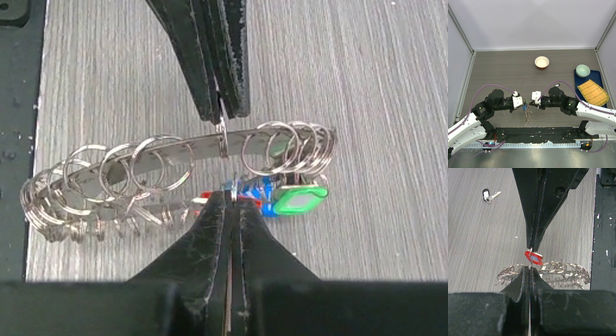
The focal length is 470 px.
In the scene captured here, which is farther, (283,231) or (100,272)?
(283,231)

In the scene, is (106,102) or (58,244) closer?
(58,244)

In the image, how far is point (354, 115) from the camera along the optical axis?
0.357 m

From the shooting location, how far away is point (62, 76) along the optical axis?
1.086 feet

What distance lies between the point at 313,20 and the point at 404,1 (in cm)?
9.3

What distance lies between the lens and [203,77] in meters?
0.127

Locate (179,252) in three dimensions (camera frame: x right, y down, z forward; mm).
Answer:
(-9, 17, 97)

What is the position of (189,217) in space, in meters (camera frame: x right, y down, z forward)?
(-0.023, 0.033, 0.315)

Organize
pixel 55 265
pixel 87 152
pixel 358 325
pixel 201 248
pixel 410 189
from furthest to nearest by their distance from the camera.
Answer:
pixel 410 189
pixel 87 152
pixel 55 265
pixel 201 248
pixel 358 325

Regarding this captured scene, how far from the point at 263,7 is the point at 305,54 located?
5.3 cm

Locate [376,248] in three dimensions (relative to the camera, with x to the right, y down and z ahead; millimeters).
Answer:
(108, 57, 329)

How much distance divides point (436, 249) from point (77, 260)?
0.250 meters

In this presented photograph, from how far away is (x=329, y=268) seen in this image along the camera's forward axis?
1.047 ft

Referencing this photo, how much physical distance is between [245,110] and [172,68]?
0.217 metres

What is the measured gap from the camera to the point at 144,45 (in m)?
0.347

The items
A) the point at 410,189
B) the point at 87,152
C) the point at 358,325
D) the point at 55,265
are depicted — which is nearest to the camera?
the point at 358,325

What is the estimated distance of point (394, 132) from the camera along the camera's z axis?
359 mm

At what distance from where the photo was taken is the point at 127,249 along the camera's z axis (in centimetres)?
30.3

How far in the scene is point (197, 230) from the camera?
0.112 metres

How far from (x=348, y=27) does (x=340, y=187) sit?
0.138 m

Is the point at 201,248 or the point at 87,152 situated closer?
the point at 201,248

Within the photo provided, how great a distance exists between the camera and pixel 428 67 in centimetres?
38.2

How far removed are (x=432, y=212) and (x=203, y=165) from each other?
175mm
